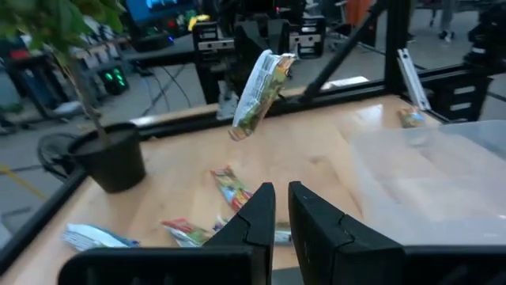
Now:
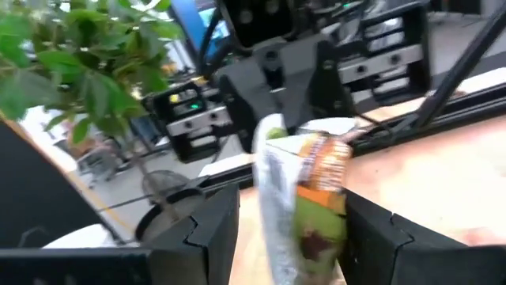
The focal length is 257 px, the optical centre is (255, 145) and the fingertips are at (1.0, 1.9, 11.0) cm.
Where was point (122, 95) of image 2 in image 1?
[81, 20]
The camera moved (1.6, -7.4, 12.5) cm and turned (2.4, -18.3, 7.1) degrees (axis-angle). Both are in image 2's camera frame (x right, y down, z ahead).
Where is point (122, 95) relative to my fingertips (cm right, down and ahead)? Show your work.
Same point in image 1: (81, 20)
Lens distortion: small
Corrected for the turn = (81, 20) rotated by (-2.4, 18.3, -7.1) degrees = (173, 64)
Parallax in x = 173 - 122 = 51 px
Pixels from centre = 173 - 255 = -82 px
Depth = (focal length · move right - pixels from centre · move ahead) / parallax = (257 · 1.6 - (-82) · 12.5) / 51 = (411.2 - (-1025)) / 51 = 1436.2 / 51 = 28.2 cm
Right of the camera = (x - centre x) · depth / focal length = (122 - 255) · 28.2 / 257 = -14.6 cm
Down from the camera = (y - centre y) · depth / focal length = (95 - 145) · 28.2 / 257 = -5.5 cm
From the fingertips = (right, down, depth) - fingertips = (-14.6, -5.5, 28.2) - (1.0, 1.9, 11.0) = (-15.6, -7.4, 17.2) cm
If I closed now, would that point be between the fingertips? no
